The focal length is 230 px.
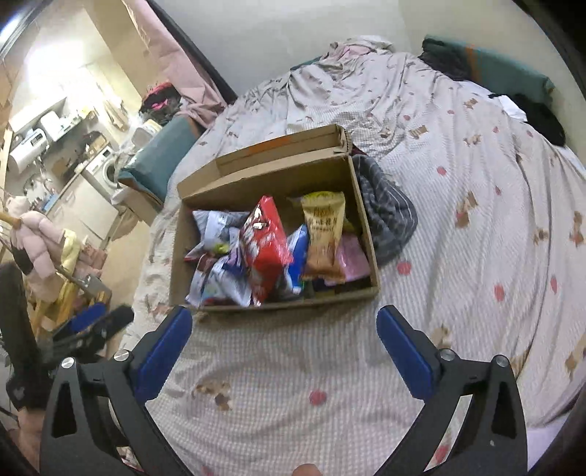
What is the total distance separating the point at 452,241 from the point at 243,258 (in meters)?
0.302

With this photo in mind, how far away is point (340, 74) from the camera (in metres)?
0.909

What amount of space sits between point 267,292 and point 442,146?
0.462 metres

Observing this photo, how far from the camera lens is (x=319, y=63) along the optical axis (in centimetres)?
100.4

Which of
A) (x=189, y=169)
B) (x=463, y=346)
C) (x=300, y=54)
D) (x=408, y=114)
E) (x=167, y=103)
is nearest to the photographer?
(x=463, y=346)

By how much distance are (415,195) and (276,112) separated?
788 mm

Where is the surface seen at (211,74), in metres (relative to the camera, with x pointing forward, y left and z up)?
(0.965, 0.410, 0.951)

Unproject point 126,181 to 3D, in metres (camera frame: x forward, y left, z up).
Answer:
(0.519, 0.455, 0.179)

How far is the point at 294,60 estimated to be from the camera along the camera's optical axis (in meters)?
1.165

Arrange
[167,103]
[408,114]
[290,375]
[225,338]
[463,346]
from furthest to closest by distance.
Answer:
[167,103], [408,114], [225,338], [290,375], [463,346]

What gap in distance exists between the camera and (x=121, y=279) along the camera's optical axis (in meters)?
1.451

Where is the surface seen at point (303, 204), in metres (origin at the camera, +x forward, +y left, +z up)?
(0.294, -0.025, 0.051)

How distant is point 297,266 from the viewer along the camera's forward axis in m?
0.283

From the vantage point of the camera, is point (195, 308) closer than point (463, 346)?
No

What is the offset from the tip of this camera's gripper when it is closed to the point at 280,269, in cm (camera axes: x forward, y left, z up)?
(12.8, 0.5, 0.6)

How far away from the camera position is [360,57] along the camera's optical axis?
0.884 meters

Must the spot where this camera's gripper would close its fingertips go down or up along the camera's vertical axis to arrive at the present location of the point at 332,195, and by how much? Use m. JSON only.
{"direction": "up", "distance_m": 0.096}

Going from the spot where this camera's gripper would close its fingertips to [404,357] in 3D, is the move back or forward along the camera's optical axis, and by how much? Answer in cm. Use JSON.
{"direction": "back", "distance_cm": 5.4}

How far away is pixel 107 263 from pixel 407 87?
262.2 cm

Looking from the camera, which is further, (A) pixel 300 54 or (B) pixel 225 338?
(A) pixel 300 54

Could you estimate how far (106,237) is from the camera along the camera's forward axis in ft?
6.689

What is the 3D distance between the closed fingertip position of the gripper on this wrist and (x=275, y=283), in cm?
14.2

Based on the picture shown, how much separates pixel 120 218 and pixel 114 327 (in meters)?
2.837

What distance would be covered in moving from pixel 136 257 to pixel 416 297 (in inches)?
73.14

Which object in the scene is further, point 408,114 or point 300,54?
point 300,54

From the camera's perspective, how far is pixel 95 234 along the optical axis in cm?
189.2

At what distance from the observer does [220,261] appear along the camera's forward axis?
317 mm
